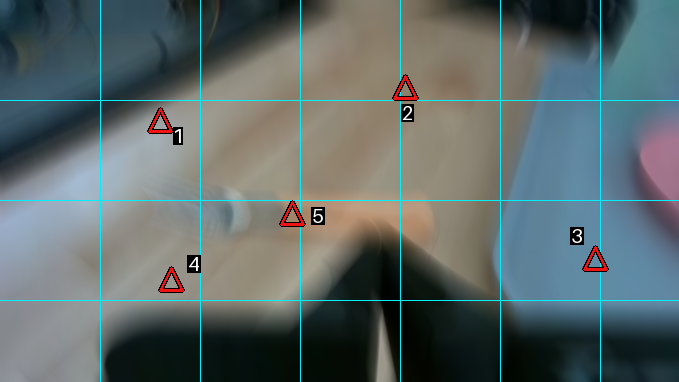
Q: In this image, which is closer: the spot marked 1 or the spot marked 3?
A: spot marked 3
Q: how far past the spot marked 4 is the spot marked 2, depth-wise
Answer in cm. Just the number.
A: 19.7
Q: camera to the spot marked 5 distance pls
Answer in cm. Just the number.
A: 24.7
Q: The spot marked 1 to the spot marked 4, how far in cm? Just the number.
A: 17.9
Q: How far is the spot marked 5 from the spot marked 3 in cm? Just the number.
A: 22.5
